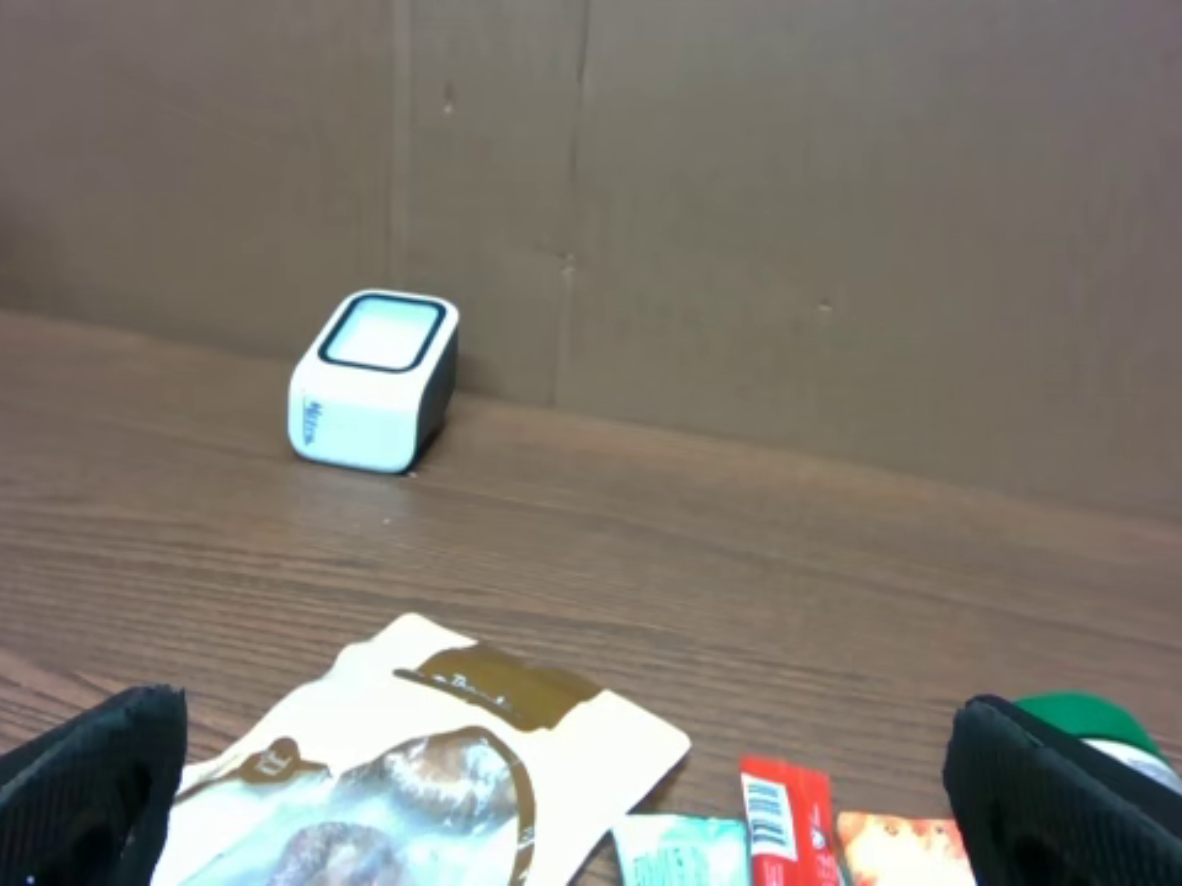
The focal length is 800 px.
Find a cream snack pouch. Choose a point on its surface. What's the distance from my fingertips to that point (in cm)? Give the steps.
Where the fingertips would meet: pixel (567, 732), depth ≈ 9.5 cm
Cream snack pouch: pixel (442, 766), depth ≈ 28.4 cm
Forward = object depth - fingertip depth = 28.4 - 9.5 = 18.9 cm
Right of the fingertips ≈ -4.5 cm
Down from the fingertips ≈ 8.2 cm
Distance = √(forward² + right² + down²) = √(18.9² + (-4.5)² + 8.2²) = 21.1 cm
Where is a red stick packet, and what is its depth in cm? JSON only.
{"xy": [786, 796], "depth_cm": 27.6}
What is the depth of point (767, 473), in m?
0.574
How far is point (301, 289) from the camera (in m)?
0.677
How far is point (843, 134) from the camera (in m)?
0.522
